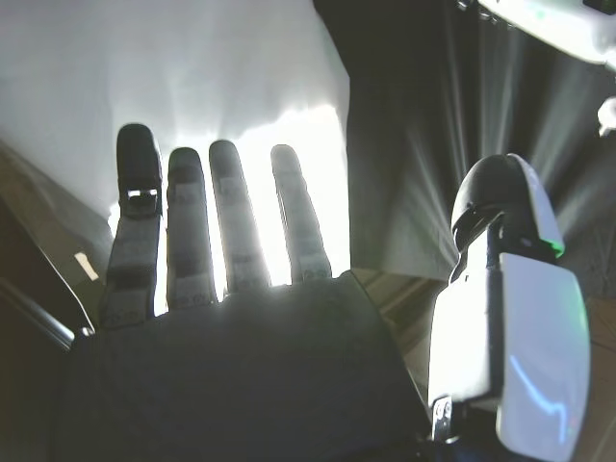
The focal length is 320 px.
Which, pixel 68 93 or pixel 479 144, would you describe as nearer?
pixel 68 93

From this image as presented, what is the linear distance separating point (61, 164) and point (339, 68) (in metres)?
0.339

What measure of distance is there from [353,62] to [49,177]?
37.9cm

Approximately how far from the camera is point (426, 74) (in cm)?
46.1

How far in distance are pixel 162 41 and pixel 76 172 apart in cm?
14.2

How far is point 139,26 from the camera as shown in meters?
0.265

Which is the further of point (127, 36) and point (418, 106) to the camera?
point (418, 106)

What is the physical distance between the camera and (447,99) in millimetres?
475

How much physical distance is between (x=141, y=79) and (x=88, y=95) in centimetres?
4.7

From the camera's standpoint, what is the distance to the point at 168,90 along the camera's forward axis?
0.990 ft

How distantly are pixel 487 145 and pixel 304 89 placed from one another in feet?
0.930

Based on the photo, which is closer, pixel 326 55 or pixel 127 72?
pixel 127 72

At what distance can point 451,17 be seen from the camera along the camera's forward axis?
424 mm

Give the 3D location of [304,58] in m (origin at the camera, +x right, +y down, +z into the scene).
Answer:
(-0.019, -0.245, 0.381)

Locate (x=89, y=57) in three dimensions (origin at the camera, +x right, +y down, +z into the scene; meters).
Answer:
(-0.190, -0.165, 0.253)

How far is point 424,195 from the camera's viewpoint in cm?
54.1

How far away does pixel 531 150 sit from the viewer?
1.473 ft

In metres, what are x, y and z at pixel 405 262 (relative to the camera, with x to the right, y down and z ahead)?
(0.161, 0.006, 0.607)

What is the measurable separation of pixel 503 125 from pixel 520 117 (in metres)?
0.022

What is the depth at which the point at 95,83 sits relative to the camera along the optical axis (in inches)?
10.34

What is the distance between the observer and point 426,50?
1.458 feet
